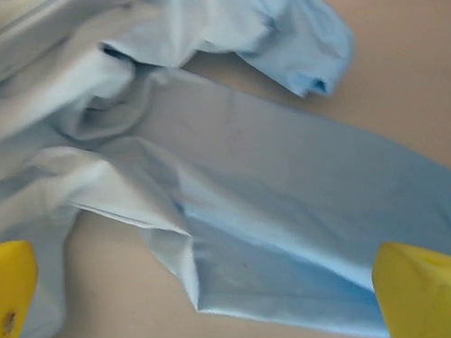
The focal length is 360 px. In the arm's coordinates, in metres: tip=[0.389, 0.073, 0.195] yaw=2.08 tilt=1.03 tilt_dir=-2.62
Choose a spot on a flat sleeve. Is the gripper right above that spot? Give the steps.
Flat sleeve: at (302, 197)
Where the gripper would land: (205, 319)
Gap right in the picture: about 0.074 m
Gap up in the picture: about 0.083 m
Picture right, in the arm's axes = (cos(yaw), sin(yaw)) = (cos(2.08), sin(2.08)) = (-0.487, 0.873)
Picture up, in the arm's axes = (-sin(yaw), cos(yaw)) = (-0.873, -0.487)
Move = gap right * picture right + gap up * picture up = 0.074 * (-0.487, 0.873) + 0.083 * (-0.873, -0.487) = (-0.108, 0.024) m
New position = tip + move = (0.389, 0.073) + (-0.108, 0.024) = (0.281, 0.097) m
Length of the move = sqrt((-0.108)^2 + 0.024^2) = 0.111 m
Lined up (within 0.02 m)? 0.111 >= 0.02, so no
